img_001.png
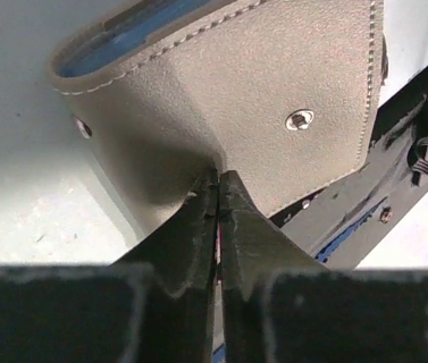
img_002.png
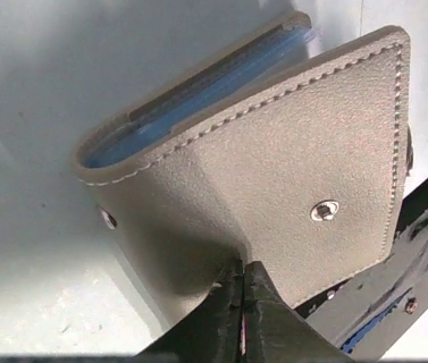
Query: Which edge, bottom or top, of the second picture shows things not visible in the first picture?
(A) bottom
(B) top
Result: B
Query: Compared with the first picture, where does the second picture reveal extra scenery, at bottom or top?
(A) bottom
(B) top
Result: B
